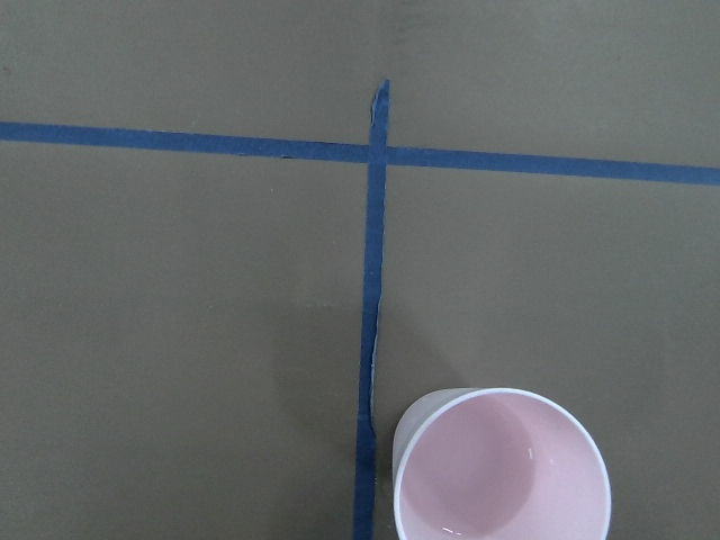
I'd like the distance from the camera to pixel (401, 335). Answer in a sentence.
Pixel (401, 335) is at a depth of 26.8 centimeters.

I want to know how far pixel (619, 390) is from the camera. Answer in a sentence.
Measured from the camera, pixel (619, 390) is 27.2 centimeters away.

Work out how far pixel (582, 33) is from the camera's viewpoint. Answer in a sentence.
Pixel (582, 33) is at a depth of 29.3 centimeters.

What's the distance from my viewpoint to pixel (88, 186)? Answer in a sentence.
From the viewpoint of this photo, pixel (88, 186) is 26.6 centimeters away.

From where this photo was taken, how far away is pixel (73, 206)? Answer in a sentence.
Pixel (73, 206) sits 26.5 centimeters from the camera.

